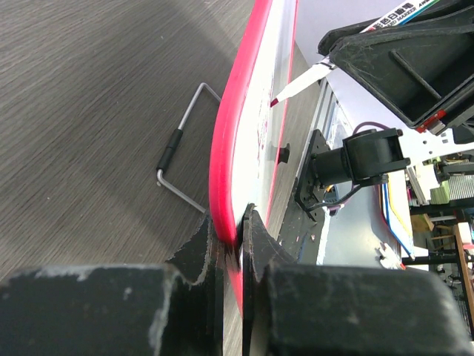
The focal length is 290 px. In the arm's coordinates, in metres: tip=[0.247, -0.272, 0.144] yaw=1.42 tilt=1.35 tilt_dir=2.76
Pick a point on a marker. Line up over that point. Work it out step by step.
Marker: pixel (324, 70)
Where the gripper would land: (112, 244)
Error right in the image ≈ 0.039 m
Error up in the image ≈ 0.093 m
Image right, in the arm's axes = (cos(yaw), sin(yaw)) = (cos(1.42), sin(1.42)) = (0.150, 0.989)
Image up, in the arm's axes = (-sin(yaw), cos(yaw)) = (-0.989, 0.150)
Move = error right * image right + error up * image up = 0.039 * (0.150, 0.989) + 0.093 * (-0.989, 0.150) = (-0.086, 0.053) m
New position = tip + move = (0.247, -0.272) + (-0.086, 0.053) = (0.161, -0.219) m
Length of the move = sqrt((-0.086)^2 + 0.053^2) = 0.101 m
Already lined up (within 0.02 m)? 0.101 >= 0.02, so no
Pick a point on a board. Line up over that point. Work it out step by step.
Board: pixel (235, 152)
Where the gripper would land: (112, 244)
Error right in the image ≈ -0.044 m (as if seen from straight overhead; perspective puts the point's pixel right of the landing spot)
Error up in the image ≈ 0.004 m
Image right, in the arm's axes = (cos(yaw), sin(yaw)) = (cos(1.42), sin(1.42)) = (0.150, 0.989)
Image up, in the arm's axes = (-sin(yaw), cos(yaw)) = (-0.989, 0.150)
Move = error right * image right + error up * image up = -0.044 * (0.150, 0.989) + 0.004 * (-0.989, 0.150) = (-0.011, -0.043) m
New position = tip + move = (0.247, -0.272) + (-0.011, -0.043) = (0.236, -0.315) m
Length of the move = sqrt((-0.011)^2 + (-0.043)^2) = 0.044 m
Already lined up (within 0.02 m)? 0.044 >= 0.02, so no
